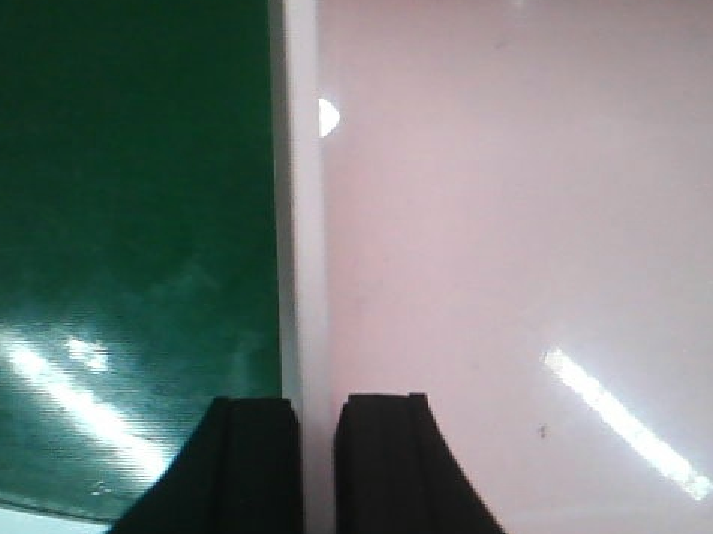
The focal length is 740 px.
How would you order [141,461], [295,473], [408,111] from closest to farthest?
[295,473] → [408,111] → [141,461]

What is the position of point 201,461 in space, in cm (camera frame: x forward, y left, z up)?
(9.1, 1.9, -2.4)

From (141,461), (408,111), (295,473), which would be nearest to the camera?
(295,473)

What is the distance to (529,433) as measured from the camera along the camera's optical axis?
214 millimetres

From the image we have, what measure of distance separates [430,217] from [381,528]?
139 millimetres

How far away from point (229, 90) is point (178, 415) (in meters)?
0.149

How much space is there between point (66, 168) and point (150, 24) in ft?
0.262

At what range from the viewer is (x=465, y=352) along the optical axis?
212 mm

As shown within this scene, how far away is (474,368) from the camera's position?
0.212 meters

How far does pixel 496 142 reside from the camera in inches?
8.38

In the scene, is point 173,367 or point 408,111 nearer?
point 408,111

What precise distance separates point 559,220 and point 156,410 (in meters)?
0.185

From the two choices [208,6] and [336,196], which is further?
[208,6]

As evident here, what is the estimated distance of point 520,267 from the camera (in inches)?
8.49

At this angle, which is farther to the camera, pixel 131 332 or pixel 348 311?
pixel 131 332

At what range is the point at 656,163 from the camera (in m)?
0.221

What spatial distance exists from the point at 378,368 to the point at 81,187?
0.187 metres

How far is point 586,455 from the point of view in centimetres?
21.6

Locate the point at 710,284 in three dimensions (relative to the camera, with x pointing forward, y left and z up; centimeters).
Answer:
(22.4, -10.3, -0.5)

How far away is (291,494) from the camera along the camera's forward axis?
0.087m

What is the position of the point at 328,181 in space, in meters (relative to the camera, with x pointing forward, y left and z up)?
(0.216, 0.008, 0.025)

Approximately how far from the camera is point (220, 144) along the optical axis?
336 millimetres

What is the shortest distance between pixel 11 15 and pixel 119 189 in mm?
99
